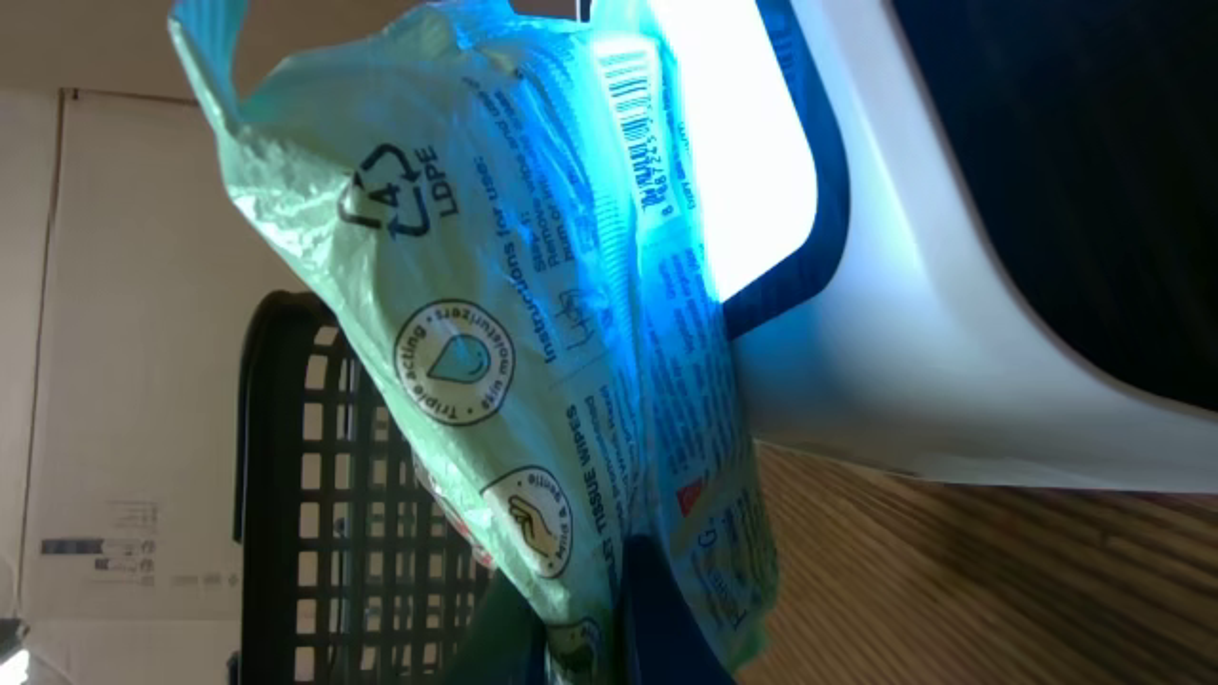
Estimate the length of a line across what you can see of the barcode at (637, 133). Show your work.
True span ≈ 2.3 cm
Edges: (626, 54), (648, 210)
Span in pixels = √((648 - 626)² + (210 - 54)²) = 158 px
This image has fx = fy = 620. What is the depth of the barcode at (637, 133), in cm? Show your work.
Depth = focal length · true span / span in pixels = 620 · 2.3 / 158 = 9.0 cm
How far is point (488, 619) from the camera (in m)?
0.067
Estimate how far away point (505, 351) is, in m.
0.069
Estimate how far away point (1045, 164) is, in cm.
6.2
